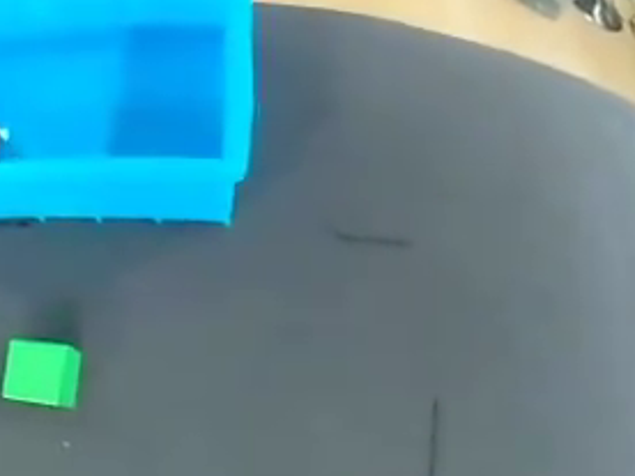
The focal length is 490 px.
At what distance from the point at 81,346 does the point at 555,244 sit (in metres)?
0.30

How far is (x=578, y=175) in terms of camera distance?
336 mm

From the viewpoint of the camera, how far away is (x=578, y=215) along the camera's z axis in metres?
0.32

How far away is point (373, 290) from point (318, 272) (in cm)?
3.2

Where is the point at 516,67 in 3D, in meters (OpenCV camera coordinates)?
(0.168, -0.144, 0.361)

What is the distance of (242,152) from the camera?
0.21 m

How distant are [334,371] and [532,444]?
0.14 metres

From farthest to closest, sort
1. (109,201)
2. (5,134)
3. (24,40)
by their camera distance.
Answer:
1. (24,40)
2. (5,134)
3. (109,201)

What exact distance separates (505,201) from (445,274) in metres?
0.07

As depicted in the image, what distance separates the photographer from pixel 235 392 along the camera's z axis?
23.7cm

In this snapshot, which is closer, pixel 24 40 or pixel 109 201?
pixel 109 201

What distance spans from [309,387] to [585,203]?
0.818 ft

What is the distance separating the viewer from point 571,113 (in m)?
0.36

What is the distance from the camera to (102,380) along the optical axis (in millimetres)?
225

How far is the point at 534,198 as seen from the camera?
31.7 centimetres

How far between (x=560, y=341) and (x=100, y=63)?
347mm

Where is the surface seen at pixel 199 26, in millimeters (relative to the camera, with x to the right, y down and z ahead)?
(-72, -150, 311)

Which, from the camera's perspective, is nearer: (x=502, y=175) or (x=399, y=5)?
(x=502, y=175)

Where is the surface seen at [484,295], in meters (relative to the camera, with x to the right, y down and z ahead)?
(0.102, 0.030, 0.283)

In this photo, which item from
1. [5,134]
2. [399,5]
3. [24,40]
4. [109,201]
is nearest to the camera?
[109,201]

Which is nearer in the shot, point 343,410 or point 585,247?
point 343,410

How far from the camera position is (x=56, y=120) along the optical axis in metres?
0.27

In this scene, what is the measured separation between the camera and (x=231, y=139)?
20.8cm
